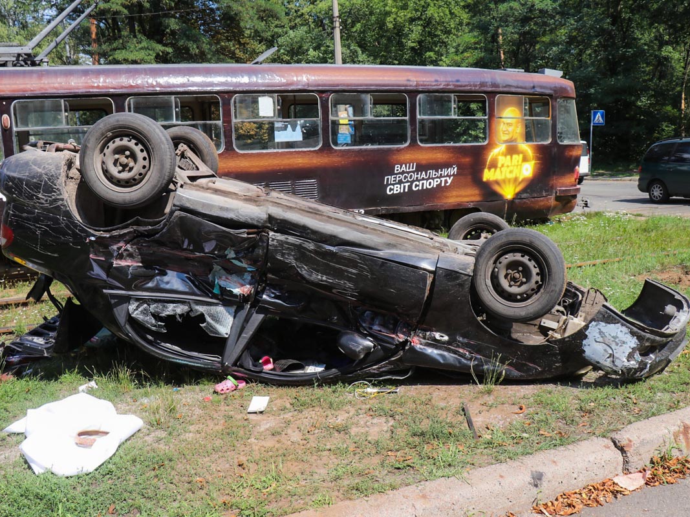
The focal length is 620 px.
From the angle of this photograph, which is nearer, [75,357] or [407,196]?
[75,357]

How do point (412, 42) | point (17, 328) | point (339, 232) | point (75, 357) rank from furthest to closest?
point (412, 42), point (17, 328), point (75, 357), point (339, 232)

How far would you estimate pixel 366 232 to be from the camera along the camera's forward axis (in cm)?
425

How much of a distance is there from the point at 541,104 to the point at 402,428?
944 centimetres

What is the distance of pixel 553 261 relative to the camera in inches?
164

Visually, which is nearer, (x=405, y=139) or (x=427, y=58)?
(x=405, y=139)

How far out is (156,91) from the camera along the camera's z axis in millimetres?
8933

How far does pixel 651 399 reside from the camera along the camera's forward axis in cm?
416

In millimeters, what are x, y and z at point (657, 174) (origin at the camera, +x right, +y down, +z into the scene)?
(8464, -2283, 16930)

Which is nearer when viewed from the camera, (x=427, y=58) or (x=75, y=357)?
(x=75, y=357)

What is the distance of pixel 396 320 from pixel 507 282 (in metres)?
0.80

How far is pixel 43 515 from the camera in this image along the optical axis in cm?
307

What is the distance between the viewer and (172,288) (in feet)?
14.3

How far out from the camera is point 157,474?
11.3ft

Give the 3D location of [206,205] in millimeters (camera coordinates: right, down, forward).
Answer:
(-949, -366, 4218)

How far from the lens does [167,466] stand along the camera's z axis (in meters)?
3.51

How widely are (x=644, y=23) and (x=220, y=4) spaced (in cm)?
2005

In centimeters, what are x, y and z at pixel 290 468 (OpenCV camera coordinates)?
(-31, 119, 351)

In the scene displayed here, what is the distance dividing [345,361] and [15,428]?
230 centimetres

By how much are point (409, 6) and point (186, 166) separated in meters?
24.6

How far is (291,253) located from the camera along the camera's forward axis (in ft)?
13.8

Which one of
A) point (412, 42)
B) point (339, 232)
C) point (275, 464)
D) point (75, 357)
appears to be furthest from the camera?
point (412, 42)

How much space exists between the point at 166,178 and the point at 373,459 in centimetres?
231
